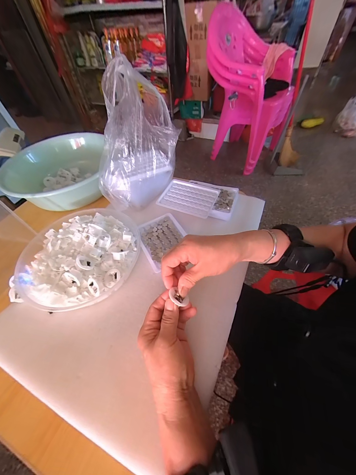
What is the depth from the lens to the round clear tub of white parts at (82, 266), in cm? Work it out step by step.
Edges: (11, 294), (138, 231)
Physical size across the line of sight ≈ 28.4 cm
Size in pixels = √((138 - 11)² + (294 - 231)²) = 142 px
Focal length ≈ 190 px
Distance from the camera = focal length × physical size / size in pixels = 190 × 28.4 / 142 = 38.0 cm
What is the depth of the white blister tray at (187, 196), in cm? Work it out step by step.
Edges: (163, 192), (213, 205)
Physical size across the line of sight ≈ 12.7 cm
Size in pixels = √((213 - 163)² + (205 - 192)²) = 52 px
Distance from the camera = focal length × physical size / size in pixels = 190 × 12.7 / 52 = 46.4 cm
